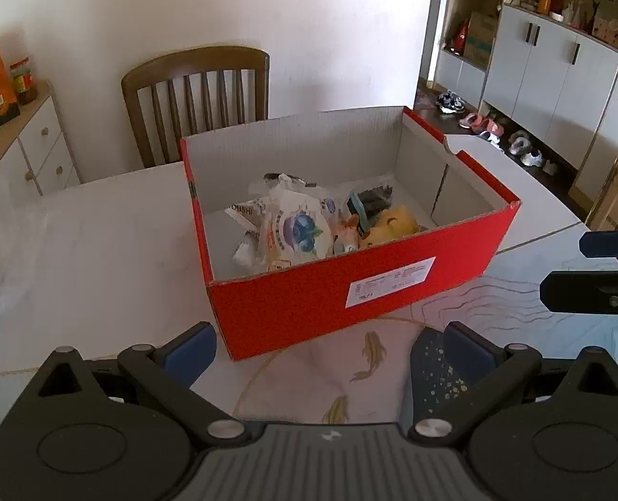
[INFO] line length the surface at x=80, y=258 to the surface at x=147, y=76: 29.2 in
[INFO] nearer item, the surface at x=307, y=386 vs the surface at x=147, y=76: The surface at x=307, y=386
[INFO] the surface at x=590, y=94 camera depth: 55.0 in
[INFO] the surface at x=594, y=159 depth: 59.7 in
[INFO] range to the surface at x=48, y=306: 12.5 in
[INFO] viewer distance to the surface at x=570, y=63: 57.0 in
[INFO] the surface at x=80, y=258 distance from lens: 14.5 in
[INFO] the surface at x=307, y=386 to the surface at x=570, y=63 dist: 89.7 in
